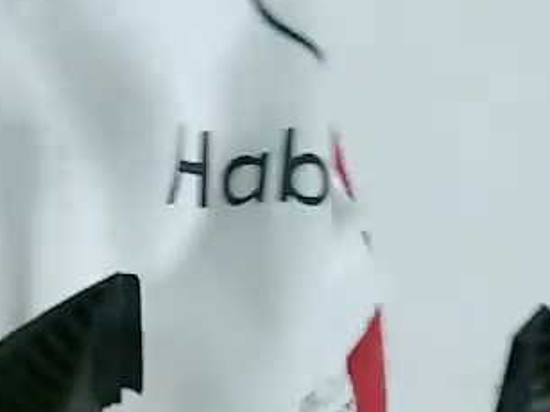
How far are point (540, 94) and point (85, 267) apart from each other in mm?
195

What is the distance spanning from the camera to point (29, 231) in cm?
15.8

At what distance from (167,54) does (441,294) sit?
0.15 m

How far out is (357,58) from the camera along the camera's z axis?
263mm

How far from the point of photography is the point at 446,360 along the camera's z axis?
0.28 metres

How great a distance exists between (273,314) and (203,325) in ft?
0.05

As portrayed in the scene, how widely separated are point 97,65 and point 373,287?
0.305 ft

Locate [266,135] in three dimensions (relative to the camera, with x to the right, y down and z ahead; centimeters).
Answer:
(-0.2, -1.7, 19.1)

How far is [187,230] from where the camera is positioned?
0.601 ft

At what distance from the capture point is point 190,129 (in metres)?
0.18

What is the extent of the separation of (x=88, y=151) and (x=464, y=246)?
159 mm

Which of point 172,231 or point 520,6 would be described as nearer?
point 172,231

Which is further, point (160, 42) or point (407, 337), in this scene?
point (407, 337)

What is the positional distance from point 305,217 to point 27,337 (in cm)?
9.3

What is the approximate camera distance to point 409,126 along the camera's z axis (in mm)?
273

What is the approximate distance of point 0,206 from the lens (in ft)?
0.51

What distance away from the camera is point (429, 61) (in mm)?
277

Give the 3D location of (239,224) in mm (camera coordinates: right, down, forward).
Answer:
(-8, 4, 188)

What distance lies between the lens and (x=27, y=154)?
0.16m

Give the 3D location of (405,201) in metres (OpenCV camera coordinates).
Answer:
(0.043, -0.002, 0.272)

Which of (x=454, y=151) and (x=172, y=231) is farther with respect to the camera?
(x=454, y=151)
